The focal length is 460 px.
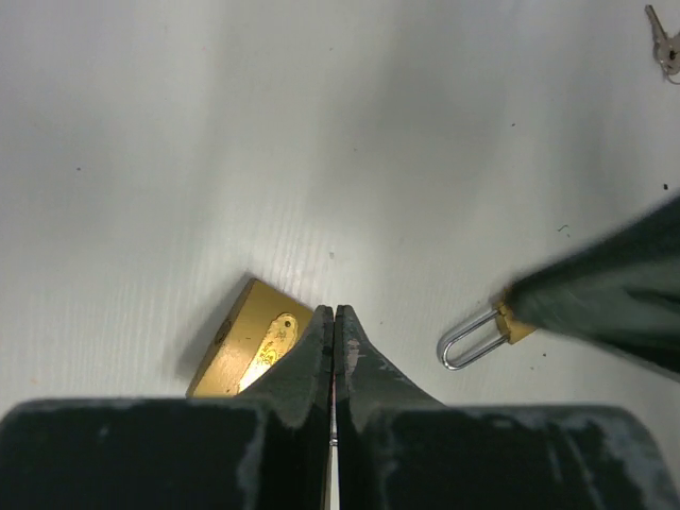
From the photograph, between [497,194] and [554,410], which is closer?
[554,410]

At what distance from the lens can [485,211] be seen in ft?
0.935

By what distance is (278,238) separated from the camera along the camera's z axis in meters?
0.241

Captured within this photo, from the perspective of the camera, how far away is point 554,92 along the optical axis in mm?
290

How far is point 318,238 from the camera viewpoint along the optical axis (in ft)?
0.815

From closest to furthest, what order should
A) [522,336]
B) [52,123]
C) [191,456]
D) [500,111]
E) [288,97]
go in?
[191,456] → [52,123] → [288,97] → [500,111] → [522,336]

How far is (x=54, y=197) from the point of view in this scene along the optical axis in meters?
0.201

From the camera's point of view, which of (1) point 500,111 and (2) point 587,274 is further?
(1) point 500,111

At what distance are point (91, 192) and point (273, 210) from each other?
8.4 centimetres

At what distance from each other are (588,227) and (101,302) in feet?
1.004

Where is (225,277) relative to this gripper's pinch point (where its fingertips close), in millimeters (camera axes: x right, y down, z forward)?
(-56, -7, 85)

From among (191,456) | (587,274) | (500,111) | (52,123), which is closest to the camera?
(191,456)

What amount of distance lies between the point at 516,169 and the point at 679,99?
0.154 metres

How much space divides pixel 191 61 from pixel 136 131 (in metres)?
0.041

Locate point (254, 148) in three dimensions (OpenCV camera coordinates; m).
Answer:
(-0.043, -0.053, 0.229)

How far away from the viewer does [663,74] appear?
1.054 feet

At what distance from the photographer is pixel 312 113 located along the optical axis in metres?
0.237

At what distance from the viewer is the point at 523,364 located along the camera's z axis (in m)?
0.317

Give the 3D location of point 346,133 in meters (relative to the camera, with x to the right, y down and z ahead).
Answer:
(0.004, -0.065, 0.245)

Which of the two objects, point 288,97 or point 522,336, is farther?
point 522,336

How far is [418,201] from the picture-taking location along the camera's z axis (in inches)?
10.50

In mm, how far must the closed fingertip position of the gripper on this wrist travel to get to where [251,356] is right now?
98

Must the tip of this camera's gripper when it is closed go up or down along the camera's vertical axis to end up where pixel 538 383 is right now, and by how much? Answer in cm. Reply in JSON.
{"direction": "down", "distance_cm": 7.2}

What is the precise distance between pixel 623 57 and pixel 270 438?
0.364 m

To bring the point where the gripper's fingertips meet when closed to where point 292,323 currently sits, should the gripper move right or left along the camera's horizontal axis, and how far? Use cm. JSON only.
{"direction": "left", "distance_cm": 2.3}

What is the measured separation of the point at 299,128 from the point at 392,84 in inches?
2.31

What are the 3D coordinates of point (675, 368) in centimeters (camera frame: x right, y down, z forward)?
(11.1, 3.8, 15.1)
